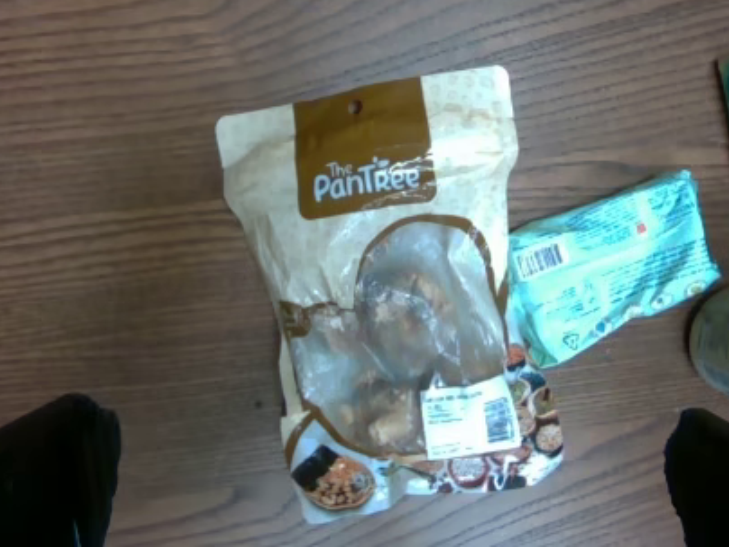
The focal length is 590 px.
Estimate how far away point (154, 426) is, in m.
0.322
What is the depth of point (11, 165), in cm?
30.5
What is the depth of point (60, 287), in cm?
31.2
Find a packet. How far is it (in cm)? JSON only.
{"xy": [610, 260], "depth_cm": 32.1}
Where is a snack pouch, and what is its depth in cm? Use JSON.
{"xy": [365, 170], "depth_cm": 29.0}
